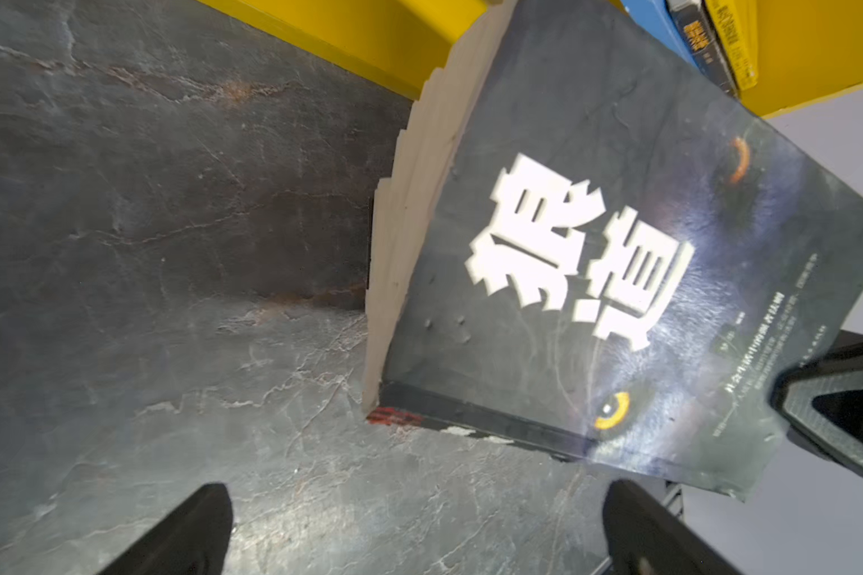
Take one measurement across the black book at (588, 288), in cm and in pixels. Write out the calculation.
Real size ≈ 12.7 cm
Opposite edges: (502, 443), (706, 78)
Size in the image = √((706 − 502)² + (443 − 78)²) = 418 px
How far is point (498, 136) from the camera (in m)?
0.104
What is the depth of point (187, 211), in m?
0.169
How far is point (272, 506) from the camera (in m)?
0.182
